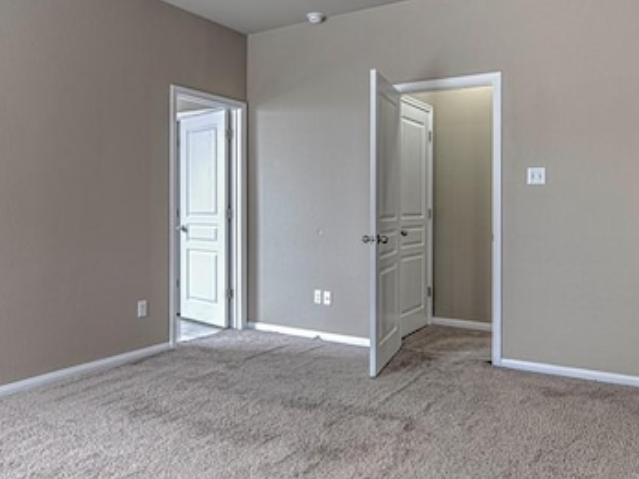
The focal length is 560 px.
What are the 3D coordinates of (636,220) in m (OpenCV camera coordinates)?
(2.00, -0.12, 3.53)

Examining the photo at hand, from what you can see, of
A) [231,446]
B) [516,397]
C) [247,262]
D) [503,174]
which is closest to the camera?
[231,446]

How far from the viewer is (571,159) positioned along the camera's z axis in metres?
3.72

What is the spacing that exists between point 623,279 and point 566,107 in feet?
3.87

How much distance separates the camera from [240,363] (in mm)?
4091

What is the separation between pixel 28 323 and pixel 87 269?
0.52 metres

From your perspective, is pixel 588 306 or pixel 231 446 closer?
pixel 231 446

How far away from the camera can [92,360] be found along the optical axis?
393cm

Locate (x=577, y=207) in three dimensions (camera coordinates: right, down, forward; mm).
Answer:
(1711, -216, 3714)

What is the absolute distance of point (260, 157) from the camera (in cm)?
519

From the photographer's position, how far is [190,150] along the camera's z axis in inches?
217

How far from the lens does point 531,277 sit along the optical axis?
3899 mm

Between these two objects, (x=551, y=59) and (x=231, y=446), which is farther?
(x=551, y=59)

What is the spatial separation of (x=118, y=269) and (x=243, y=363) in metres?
1.13

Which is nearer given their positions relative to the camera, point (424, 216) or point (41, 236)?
point (41, 236)

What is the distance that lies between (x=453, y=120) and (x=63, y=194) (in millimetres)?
3549

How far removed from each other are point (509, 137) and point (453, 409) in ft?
6.37

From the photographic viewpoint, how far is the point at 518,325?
13.0ft

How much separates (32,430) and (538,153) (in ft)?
11.4

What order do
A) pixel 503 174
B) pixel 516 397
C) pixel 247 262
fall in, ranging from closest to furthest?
pixel 516 397 → pixel 503 174 → pixel 247 262

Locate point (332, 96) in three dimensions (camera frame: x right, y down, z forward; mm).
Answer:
(112, -1224, 4788)

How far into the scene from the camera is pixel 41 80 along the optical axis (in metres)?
3.54

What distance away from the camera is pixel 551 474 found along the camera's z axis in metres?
2.39
